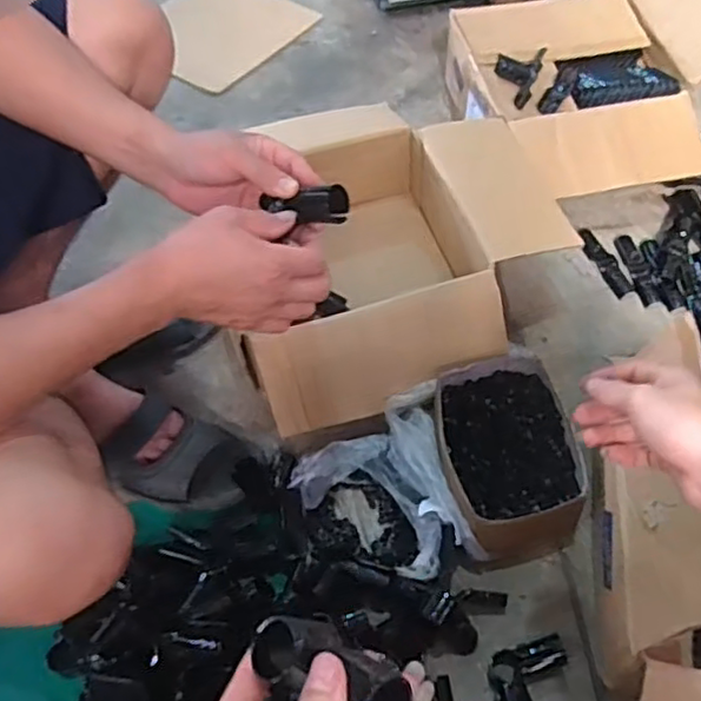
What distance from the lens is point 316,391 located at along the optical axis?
2.892 feet

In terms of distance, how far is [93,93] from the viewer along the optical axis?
0.69 metres

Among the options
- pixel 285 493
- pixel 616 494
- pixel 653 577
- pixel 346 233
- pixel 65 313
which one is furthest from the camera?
pixel 346 233

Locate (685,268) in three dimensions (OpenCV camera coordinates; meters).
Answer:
(0.485, -0.120, 1.010)

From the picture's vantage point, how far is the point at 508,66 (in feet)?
3.58

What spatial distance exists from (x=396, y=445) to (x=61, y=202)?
0.45 m

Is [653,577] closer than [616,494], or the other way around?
[653,577]

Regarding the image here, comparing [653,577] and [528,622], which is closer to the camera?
[653,577]

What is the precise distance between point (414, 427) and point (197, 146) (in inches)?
15.23

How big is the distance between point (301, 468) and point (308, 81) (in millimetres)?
756

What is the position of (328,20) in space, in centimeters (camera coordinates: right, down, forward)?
(-3.8, -62.2, 140.5)

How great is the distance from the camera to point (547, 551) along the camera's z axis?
819 mm

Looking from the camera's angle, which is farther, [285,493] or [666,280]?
[666,280]

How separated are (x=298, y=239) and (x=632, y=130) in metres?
0.66

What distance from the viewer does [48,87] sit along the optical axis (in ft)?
2.24

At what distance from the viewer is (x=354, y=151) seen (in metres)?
0.96

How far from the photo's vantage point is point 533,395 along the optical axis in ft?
2.84

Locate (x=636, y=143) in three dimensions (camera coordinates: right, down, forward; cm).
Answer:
(42.7, -30.9, 105.1)

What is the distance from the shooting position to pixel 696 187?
1118mm

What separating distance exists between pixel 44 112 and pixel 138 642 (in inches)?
19.68

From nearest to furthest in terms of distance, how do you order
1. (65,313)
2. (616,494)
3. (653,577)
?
(65,313) < (653,577) < (616,494)

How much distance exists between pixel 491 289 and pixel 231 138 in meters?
0.37

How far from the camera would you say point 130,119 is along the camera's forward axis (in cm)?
69.5
